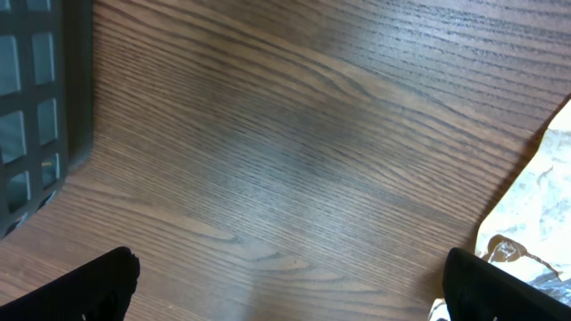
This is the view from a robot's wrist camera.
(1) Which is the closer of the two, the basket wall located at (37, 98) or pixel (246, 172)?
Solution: basket wall located at (37, 98)
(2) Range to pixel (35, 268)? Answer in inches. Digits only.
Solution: 11.9
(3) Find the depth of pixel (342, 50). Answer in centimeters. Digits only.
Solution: 17.7
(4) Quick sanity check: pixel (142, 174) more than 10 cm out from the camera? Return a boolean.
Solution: True
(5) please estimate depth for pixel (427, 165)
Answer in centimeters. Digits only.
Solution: 19.6
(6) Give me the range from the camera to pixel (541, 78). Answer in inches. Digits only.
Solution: 6.5
